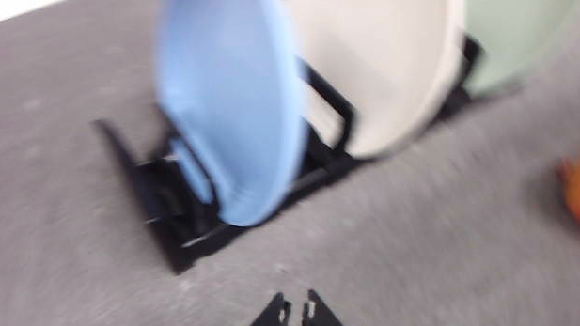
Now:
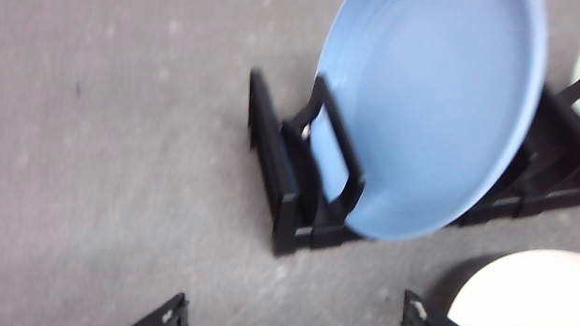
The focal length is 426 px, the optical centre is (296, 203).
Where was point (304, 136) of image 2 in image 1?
[168, 161]
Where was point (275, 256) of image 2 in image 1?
[176, 273]
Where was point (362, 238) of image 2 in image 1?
[247, 228]
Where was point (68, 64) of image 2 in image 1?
out of view
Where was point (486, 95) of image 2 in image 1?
[268, 78]
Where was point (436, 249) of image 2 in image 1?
[316, 213]
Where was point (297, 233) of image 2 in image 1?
[186, 247]
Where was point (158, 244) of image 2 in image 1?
[68, 305]
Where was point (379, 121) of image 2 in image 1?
[223, 125]
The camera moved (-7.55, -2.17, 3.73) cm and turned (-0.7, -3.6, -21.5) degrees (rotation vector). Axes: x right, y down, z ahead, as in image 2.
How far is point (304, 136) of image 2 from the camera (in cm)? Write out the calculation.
In image 1: (168, 161)
Lens distortion: small
Corrected for the turn = (168, 161) rotated by (0.7, 3.6, 21.5) degrees = (221, 118)
Shift in x = 221 − 304 = -83 px
Pixels from centre = 221 − 296 = -75 px
Depth = (focal length × move right − pixels from centre × move ahead) ÷ shift = (426 × (-7.55) − (-75) × 3.73) ÷ (-83) = (-3216.3 − (-279.75)) ÷ (-83) = -2936.55 ÷ (-83) = 35.4 cm
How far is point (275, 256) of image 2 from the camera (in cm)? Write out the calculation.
In image 1: (176, 273)
Lens distortion: small
Corrected for the turn = (176, 273) rotated by (0.7, 3.6, 21.5) degrees = (188, 224)
Shift in x = 188 − 275 = -87 px
Pixels from centre = 188 − 296 = -108 px
Depth = (focal length × move right − pixels from centre × move ahead) ÷ shift = (426 × (-7.55) − (-108) × 3.73) ÷ (-87) = (-3216.3 − (-402.84)) ÷ (-87) = -2813.46 ÷ (-87) = 32.3 cm
